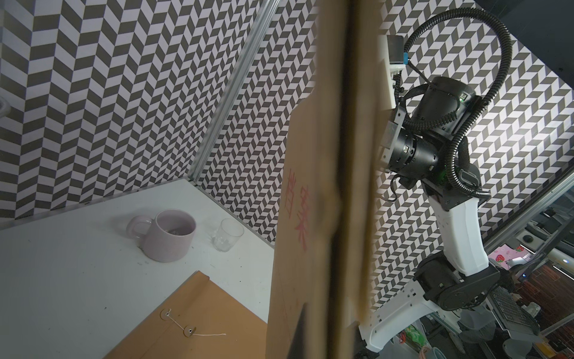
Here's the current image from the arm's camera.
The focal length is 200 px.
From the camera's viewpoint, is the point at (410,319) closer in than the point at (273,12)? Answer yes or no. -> Yes
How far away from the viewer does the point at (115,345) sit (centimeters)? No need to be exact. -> 35 centimetres
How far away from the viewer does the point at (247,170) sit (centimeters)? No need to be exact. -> 78 centimetres
